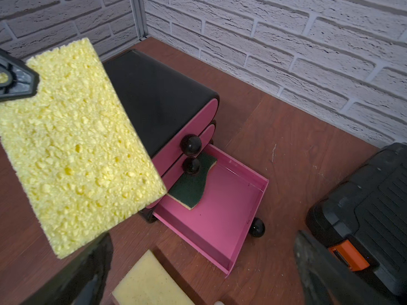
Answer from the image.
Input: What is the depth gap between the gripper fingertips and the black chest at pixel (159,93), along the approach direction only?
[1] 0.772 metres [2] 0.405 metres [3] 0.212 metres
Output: 3
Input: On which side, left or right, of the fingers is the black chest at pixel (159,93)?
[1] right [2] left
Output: 2
